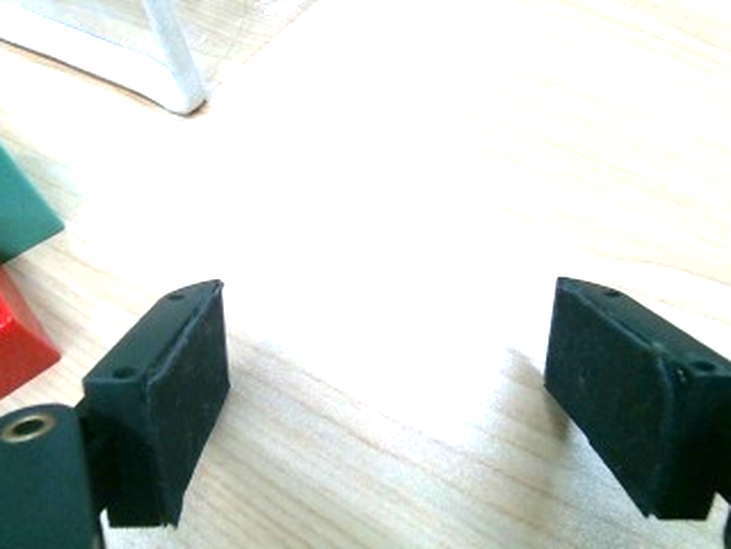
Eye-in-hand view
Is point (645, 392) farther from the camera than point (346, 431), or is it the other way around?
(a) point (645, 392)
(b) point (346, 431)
(b)
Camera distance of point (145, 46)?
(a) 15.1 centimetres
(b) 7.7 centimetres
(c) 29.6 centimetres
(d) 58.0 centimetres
(a)
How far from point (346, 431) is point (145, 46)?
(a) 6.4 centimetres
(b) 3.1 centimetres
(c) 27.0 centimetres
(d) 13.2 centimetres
(d)
